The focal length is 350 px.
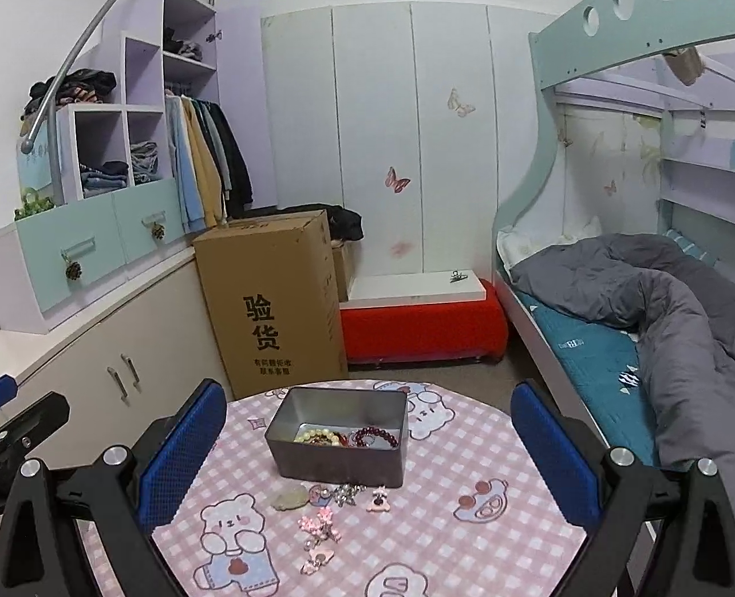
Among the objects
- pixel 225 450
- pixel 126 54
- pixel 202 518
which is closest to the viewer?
pixel 202 518

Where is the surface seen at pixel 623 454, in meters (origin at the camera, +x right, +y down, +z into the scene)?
(0.061, 0.038, 0.062)

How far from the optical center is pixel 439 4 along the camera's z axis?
128.7cm

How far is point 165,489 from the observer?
65mm

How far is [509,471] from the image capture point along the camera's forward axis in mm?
339

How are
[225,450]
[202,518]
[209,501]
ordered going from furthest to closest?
[225,450] > [209,501] > [202,518]

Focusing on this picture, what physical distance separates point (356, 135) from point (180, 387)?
136.1 centimetres

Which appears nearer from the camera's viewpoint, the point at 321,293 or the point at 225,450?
the point at 225,450

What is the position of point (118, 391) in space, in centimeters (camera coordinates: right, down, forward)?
(-66.8, 25.9, 75.5)

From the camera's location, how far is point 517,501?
300 mm

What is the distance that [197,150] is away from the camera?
1.206 metres

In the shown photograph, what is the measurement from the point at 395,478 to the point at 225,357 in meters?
1.148

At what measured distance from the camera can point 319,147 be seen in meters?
1.641

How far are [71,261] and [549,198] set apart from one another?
203.1 cm

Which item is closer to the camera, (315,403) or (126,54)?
(315,403)

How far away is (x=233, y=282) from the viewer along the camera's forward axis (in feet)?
3.859

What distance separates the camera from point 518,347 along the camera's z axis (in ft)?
5.717

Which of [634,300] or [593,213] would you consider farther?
[593,213]

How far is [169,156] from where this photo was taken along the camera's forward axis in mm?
1134

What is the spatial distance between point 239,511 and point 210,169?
1.322 meters

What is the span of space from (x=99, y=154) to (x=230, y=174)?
650mm

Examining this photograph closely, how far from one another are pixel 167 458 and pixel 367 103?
1767 millimetres

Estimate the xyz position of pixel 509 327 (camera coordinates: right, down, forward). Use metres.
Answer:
(0.713, 0.148, 1.676)
